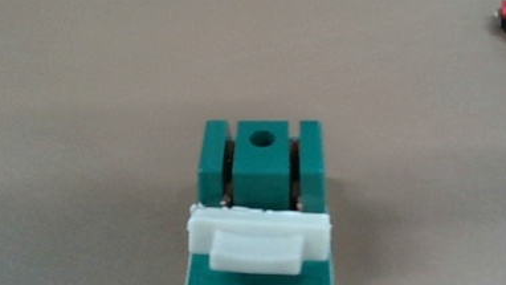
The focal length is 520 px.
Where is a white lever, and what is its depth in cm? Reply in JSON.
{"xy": [261, 240], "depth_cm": 13.6}
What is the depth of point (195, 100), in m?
0.27
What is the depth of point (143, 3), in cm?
34.4
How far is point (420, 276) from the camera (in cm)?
19.4
